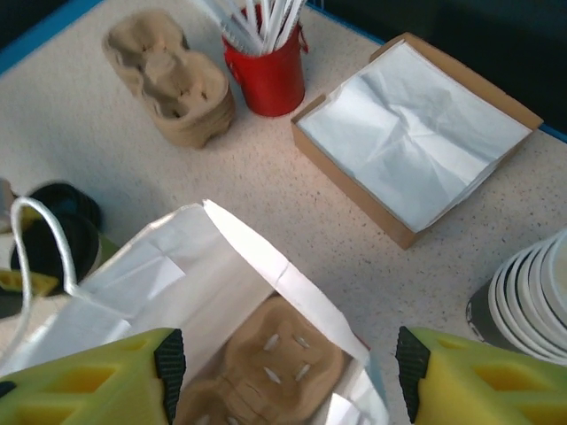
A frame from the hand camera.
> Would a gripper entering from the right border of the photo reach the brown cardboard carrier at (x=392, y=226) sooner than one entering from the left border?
yes
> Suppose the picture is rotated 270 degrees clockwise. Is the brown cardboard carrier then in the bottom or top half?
top
